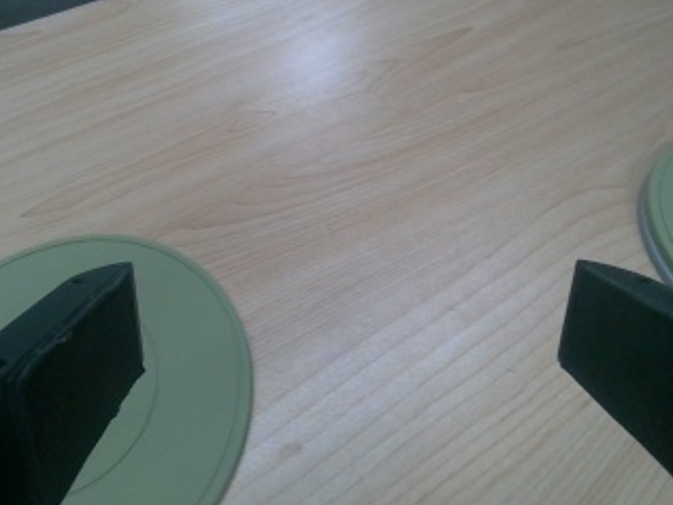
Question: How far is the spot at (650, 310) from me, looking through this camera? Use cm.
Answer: Roughly 7.8 centimetres.

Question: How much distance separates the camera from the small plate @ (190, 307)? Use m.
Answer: Roughly 0.208 metres.

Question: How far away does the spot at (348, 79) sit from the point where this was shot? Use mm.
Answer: Roughly 311 millimetres.

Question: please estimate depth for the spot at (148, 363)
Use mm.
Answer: Roughly 193 millimetres.

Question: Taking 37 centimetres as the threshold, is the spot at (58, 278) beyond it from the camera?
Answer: No.

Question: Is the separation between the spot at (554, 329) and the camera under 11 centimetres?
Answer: No.

